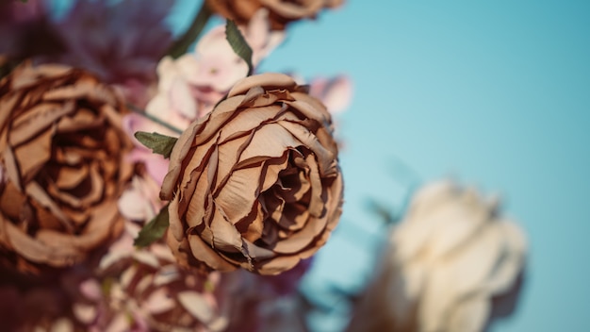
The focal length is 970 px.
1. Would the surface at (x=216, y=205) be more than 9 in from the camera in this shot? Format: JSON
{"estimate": true}
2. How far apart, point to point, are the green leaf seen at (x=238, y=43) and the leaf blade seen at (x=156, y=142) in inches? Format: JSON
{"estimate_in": 2.1}
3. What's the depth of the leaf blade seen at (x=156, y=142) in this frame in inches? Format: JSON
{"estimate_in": 13.4}
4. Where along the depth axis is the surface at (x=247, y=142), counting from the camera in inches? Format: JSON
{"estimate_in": 13.0}
